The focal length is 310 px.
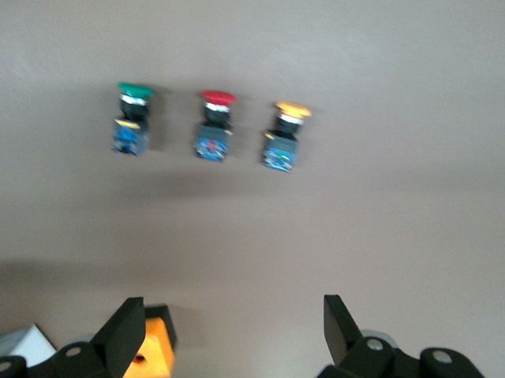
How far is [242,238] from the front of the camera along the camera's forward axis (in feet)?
1.425

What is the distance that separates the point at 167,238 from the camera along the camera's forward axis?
0.431 metres

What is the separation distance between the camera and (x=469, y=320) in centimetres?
50.2

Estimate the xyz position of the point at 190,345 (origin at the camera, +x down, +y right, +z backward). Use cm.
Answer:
(25.9, -10.6, -50.2)

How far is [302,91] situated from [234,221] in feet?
0.633

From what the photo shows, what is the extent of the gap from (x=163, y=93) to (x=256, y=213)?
0.195 metres

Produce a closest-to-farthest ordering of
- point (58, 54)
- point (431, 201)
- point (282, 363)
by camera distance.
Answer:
point (58, 54)
point (431, 201)
point (282, 363)

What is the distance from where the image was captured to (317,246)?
44.3 centimetres

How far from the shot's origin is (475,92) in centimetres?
37.3

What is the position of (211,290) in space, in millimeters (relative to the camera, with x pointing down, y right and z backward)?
(152, -66, -464)

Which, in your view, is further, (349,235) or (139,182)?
(349,235)

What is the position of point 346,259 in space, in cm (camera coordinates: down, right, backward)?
(10.3, 13.7, -45.2)

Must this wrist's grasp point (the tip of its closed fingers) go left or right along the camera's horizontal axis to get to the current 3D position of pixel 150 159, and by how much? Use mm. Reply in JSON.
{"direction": "left", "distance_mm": 123}

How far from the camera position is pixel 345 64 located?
35.7 cm

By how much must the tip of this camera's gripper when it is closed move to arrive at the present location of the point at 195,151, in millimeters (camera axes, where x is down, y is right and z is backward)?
(-110, -64, -225)

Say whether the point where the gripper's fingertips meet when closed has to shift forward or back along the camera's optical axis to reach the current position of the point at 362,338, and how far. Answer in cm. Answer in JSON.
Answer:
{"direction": "back", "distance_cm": 5.5}

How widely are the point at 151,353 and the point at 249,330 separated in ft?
0.506

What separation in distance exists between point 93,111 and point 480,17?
0.463 metres

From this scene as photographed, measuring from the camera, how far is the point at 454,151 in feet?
1.309

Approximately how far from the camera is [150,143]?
0.384 metres

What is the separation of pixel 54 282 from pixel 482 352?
28.07 inches

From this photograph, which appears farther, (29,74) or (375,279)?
(375,279)

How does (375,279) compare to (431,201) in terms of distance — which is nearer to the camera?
(431,201)

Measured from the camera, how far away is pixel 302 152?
15.48 inches

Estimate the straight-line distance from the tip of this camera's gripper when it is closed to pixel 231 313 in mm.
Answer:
346

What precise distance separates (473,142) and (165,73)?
1.311 ft

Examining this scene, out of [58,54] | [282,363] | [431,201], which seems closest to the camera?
[58,54]
